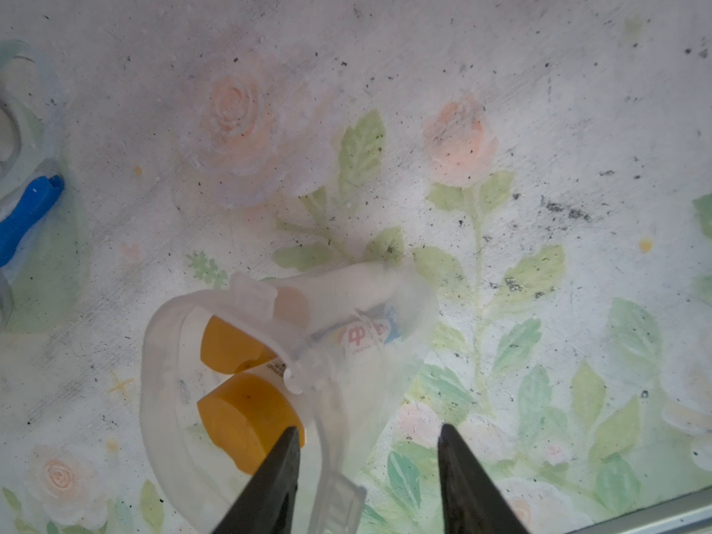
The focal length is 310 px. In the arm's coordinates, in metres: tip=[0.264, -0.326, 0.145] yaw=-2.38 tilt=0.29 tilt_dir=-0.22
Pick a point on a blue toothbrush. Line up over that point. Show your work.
Blue toothbrush: at (31, 209)
Going straight down, the gripper lands at: (402, 301)
Offset right in the picture ≈ -0.281 m
Offset up in the picture ≈ 0.058 m
Picture right, in the arm's axes = (cos(yaw), sin(yaw)) = (cos(-2.38), sin(-2.38)) = (-0.724, -0.690)
Picture up, in the arm's axes = (-sin(yaw), cos(yaw)) = (0.690, -0.724)
Move = offset right * picture right + offset up * picture up = -0.281 * (-0.724, -0.690) + 0.058 * (0.690, -0.724) = (0.243, 0.152) m
Goal = tip + move = (0.264, -0.326) + (0.243, 0.152) = (0.507, -0.174) m
Distance to move = sqrt(0.243^2 + 0.152^2) = 0.287 m
Lined up before moving (within 0.02 m)? 0.287 >= 0.02, so no
